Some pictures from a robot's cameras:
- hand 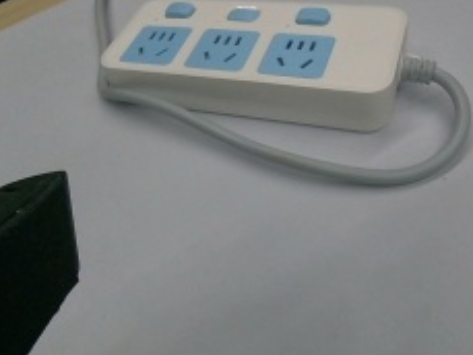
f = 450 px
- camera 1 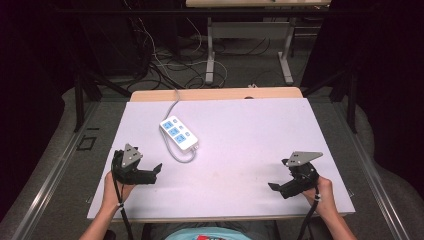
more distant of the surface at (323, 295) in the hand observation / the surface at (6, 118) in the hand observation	the surface at (6, 118) in the hand observation
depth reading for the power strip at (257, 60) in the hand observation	23 centimetres
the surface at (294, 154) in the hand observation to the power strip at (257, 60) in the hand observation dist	6 centimetres
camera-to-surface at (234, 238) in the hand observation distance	21 centimetres
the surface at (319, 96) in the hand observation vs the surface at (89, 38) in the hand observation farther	the surface at (89, 38) in the hand observation
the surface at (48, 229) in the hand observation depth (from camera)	8 centimetres
